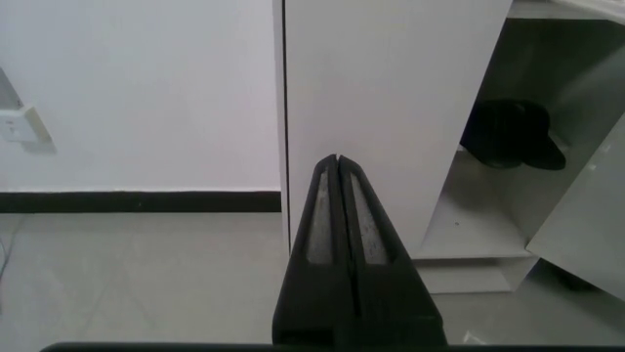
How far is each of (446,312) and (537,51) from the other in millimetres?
598

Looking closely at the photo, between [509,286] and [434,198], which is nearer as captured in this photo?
[434,198]

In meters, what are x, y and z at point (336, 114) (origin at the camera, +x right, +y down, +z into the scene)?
(0.035, -0.088, 0.435)

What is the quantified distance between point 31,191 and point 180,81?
1.834ft

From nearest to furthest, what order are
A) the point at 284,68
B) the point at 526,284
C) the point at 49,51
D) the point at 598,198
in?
the point at 284,68
the point at 598,198
the point at 49,51
the point at 526,284

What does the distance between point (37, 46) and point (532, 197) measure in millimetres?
1069

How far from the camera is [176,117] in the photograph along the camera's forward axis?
751 millimetres

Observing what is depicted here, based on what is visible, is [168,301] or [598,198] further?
[168,301]

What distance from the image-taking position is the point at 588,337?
704mm

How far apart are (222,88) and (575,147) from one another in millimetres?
700

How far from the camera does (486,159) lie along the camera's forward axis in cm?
52.4

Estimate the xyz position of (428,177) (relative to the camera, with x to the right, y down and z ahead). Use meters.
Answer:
(0.191, -0.004, 0.519)

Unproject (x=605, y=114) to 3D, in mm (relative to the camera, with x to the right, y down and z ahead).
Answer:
(477, -105, 514)

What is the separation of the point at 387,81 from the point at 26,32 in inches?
28.09

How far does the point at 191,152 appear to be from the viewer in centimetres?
80.9

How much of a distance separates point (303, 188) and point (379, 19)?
0.853 feet

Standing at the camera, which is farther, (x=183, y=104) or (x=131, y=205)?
(x=131, y=205)

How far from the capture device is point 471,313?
74.1cm

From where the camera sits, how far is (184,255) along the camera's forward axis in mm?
826

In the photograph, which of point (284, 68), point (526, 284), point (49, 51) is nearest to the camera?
point (284, 68)

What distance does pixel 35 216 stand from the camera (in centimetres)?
90.3

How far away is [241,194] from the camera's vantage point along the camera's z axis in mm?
881

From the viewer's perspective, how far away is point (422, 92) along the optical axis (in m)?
0.425
